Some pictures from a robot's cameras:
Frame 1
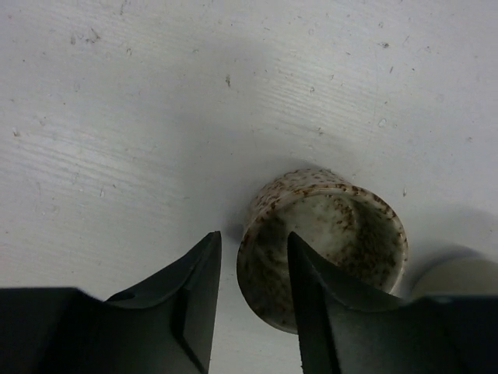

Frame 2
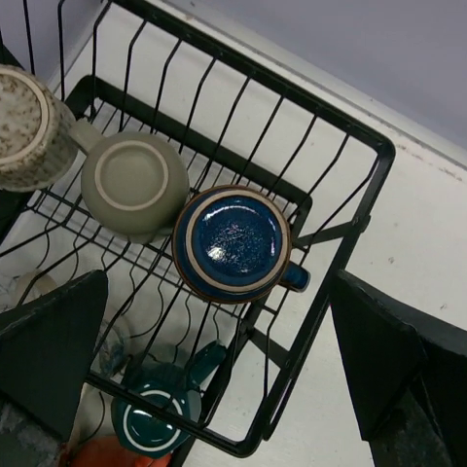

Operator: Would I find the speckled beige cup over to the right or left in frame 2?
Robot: Left
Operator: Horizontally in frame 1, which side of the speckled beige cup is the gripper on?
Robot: Left
